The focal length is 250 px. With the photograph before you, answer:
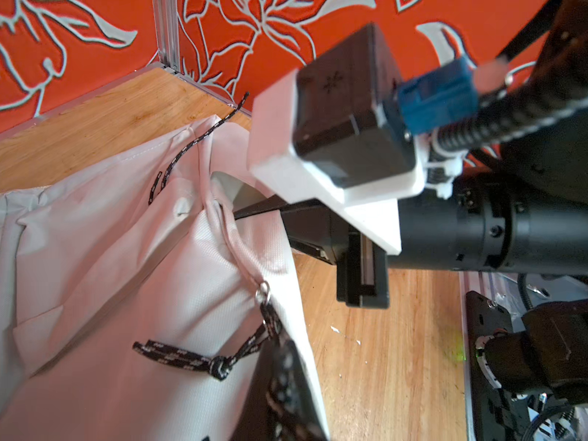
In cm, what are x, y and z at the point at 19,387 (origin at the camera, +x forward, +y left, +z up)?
(19.2, 22.5, -12.7)

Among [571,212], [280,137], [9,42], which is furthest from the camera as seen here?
[9,42]

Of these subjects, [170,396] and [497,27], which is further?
[497,27]

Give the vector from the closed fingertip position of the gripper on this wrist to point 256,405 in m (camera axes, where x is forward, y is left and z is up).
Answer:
(-0.031, 0.002, 0.003)

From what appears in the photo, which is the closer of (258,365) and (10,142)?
(258,365)

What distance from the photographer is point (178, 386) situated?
0.395 feet

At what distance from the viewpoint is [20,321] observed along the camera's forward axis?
206 mm

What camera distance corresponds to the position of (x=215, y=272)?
14.1 cm

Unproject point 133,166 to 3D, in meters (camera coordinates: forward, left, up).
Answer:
(0.295, 0.202, 0.063)

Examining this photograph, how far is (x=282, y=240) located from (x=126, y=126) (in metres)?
0.41

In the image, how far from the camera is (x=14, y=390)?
191 millimetres

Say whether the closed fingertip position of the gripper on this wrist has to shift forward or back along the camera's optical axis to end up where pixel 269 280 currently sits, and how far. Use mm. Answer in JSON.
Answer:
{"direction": "forward", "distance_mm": 38}

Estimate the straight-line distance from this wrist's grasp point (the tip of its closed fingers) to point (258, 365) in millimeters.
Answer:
17

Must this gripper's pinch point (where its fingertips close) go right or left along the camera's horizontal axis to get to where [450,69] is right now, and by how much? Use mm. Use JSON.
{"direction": "right", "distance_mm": 43}

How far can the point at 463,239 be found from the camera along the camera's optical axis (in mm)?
133

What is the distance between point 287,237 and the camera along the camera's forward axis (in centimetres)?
15.4

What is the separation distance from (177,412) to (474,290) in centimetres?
47.1

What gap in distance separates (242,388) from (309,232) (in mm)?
82

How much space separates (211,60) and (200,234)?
1.806 ft

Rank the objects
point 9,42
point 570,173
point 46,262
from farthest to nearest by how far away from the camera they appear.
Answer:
point 9,42
point 46,262
point 570,173

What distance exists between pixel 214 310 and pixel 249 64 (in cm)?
54.1

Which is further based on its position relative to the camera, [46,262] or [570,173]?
[46,262]

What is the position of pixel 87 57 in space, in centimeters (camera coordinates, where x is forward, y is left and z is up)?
(40.9, 37.0, 27.2)

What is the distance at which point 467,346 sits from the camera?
14.88 inches

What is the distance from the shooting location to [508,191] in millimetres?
129

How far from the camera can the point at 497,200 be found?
131 mm

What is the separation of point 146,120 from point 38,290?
0.31 metres
